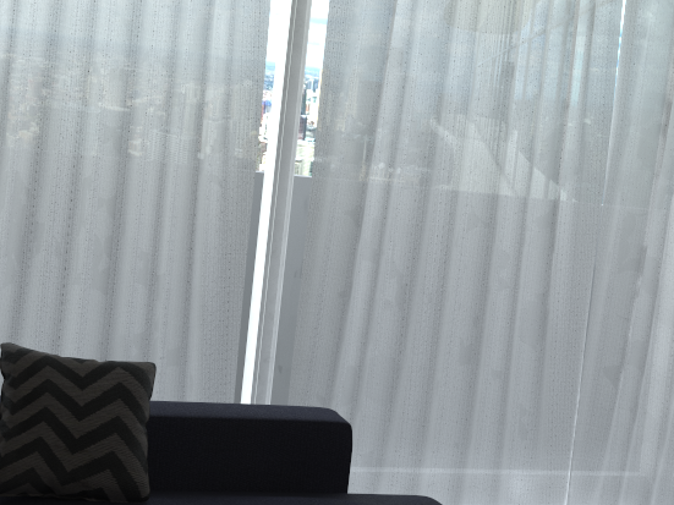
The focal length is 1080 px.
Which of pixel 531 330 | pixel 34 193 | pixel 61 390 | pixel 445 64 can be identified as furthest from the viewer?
pixel 531 330

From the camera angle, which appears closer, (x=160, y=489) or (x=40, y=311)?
(x=160, y=489)

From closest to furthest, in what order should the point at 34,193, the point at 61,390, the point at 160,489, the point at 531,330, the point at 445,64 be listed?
the point at 61,390 < the point at 160,489 < the point at 34,193 < the point at 445,64 < the point at 531,330

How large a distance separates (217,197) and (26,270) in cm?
66

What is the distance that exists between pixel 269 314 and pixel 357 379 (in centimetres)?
37

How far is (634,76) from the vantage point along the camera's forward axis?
3.95 meters

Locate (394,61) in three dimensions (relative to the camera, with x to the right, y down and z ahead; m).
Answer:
(0.19, -0.65, 3.67)

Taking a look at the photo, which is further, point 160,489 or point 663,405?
point 663,405

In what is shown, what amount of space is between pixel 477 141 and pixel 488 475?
120 centimetres

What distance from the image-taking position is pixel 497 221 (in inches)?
150

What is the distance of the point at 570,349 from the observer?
400 centimetres

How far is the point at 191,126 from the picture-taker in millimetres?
3471

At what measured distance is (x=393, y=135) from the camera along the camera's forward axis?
12.0 feet

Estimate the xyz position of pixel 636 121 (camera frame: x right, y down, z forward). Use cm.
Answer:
(110, -48, 403)

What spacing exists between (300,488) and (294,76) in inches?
55.1

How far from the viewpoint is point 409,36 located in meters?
3.64

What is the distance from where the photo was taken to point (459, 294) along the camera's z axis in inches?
152

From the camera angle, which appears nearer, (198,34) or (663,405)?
(198,34)

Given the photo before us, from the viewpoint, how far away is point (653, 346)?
416 cm

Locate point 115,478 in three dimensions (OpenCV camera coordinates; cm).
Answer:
(-55, 56, 266)

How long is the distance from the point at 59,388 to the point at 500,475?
1844 millimetres

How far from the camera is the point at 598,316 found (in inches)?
159

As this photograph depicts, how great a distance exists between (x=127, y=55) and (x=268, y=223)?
2.48 ft
